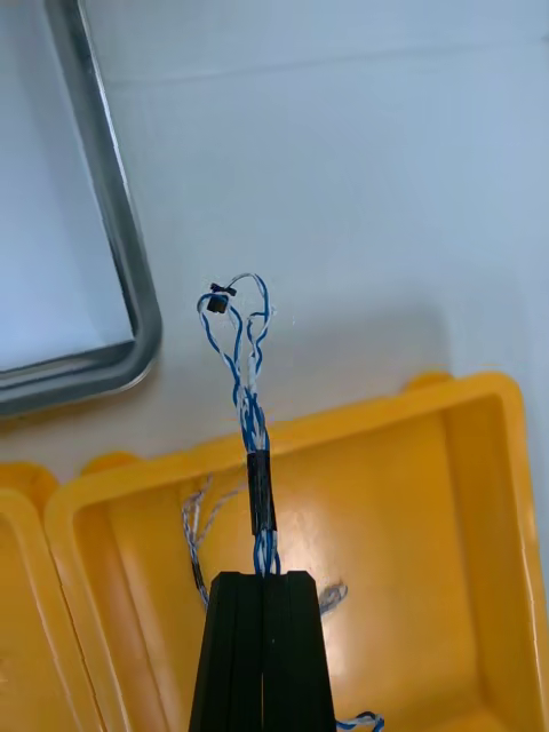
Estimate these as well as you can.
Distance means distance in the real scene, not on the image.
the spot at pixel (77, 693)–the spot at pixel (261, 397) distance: 8 in.
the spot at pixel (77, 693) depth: 10 in.
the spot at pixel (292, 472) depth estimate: 13 in.
